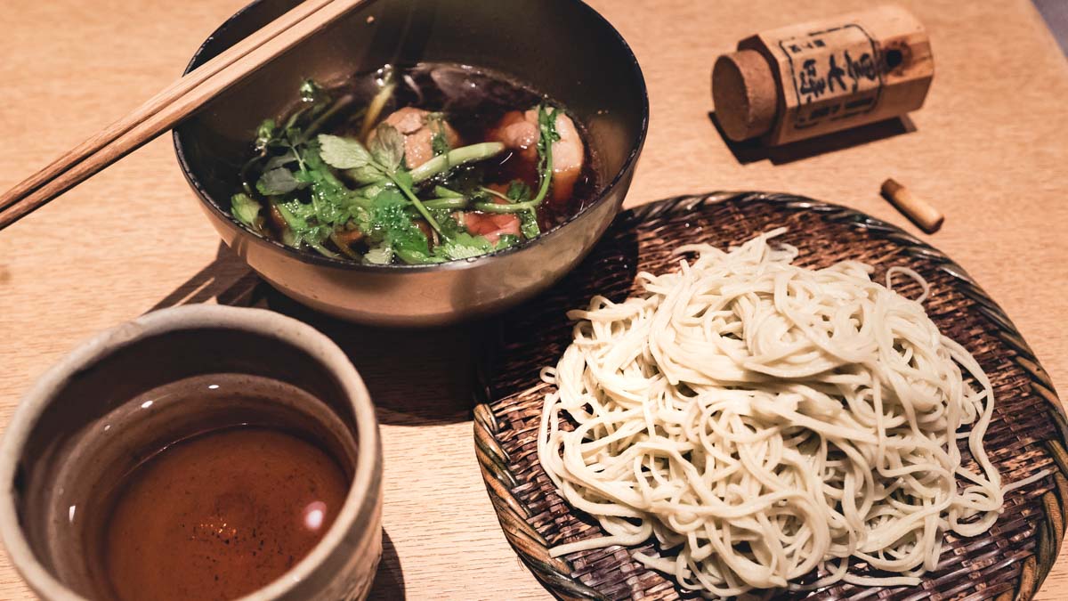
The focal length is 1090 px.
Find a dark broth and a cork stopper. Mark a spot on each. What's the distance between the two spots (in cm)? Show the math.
Dark broth: at (472, 127), depth ≈ 38.3 cm
Cork stopper: at (744, 94), depth ≈ 38.9 cm
Difference in the image plane ≈ 9.8 cm
Depth difference = 38.9 − 38.3 = 0.6 cm
Straight-line distance = √(difference in the image plane² + depth difference²) = √(9.8² + 0.6²) = 9.8 cm
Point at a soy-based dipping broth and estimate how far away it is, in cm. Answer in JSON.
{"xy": [415, 166], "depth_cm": 36.4}
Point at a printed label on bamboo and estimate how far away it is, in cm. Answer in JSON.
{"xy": [833, 74], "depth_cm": 38.8}
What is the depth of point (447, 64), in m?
0.40
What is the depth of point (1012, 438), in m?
0.32
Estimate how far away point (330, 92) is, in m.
0.39
